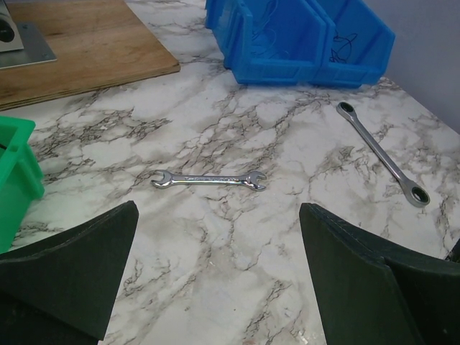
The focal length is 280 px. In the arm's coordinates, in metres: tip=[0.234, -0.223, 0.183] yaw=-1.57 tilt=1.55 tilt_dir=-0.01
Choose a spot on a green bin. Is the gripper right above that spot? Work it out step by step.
Green bin: pixel (21, 175)
Where the gripper would land: (182, 297)
Error right in the image ≈ -0.161 m
Error up in the image ≈ 0.079 m
Image right, in the arm's axes = (cos(yaw), sin(yaw)) = (cos(-1.57), sin(-1.57)) = (0.001, -1.000)
Image up, in the arm's axes = (-sin(yaw), cos(yaw)) = (1.000, 0.001)
Move = error right × image right + error up × image up = -0.161 × (0.001, -1.000) + 0.079 × (1.000, 0.001) = (0.079, 0.161) m
New position = tip + move = (0.234, -0.223) + (0.079, 0.161) = (0.313, -0.062) m
Distance to move = √(0.079² + 0.161²) = 0.179 m
Lined up (within 0.02 m)? 0.179 ≥ 0.02, so no
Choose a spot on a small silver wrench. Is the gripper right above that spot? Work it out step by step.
Small silver wrench: pixel (415, 194)
Where the gripper would land: (182, 297)
Error right in the image ≈ 0.354 m
Error up in the image ≈ 0.179 m
Image right, in the arm's axes = (cos(yaw), sin(yaw)) = (cos(-1.57), sin(-1.57)) = (0.001, -1.000)
Image up, in the arm's axes = (-sin(yaw), cos(yaw)) = (1.000, 0.001)
Move = error right × image right + error up × image up = 0.354 × (0.001, -1.000) + 0.179 × (1.000, 0.001) = (0.179, -0.354) m
New position = tip + move = (0.234, -0.223) + (0.179, -0.354) = (0.413, -0.577) m
Distance to move = √(0.179² + (-0.354)²) = 0.397 m
Lined up (within 0.02 m)? 0.397 ≥ 0.02, so no
